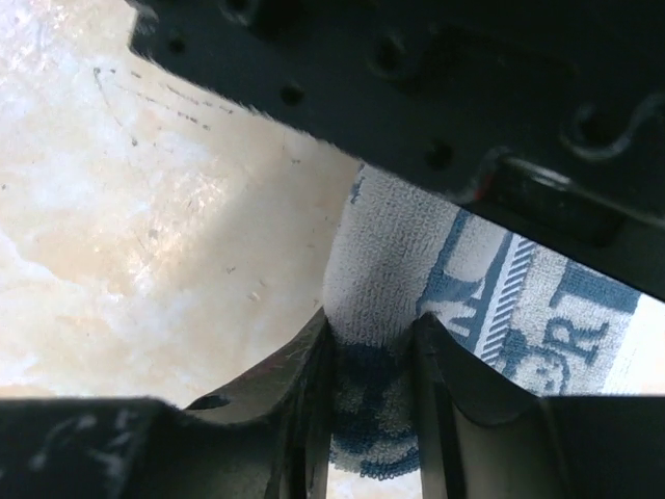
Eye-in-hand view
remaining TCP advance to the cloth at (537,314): 0.7 cm
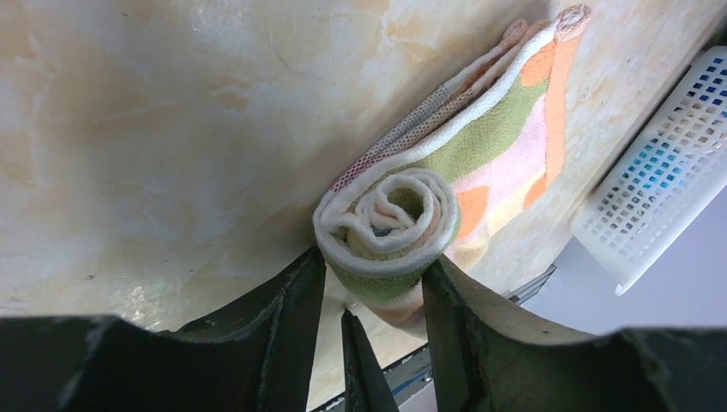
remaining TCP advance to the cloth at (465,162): 3.4 cm
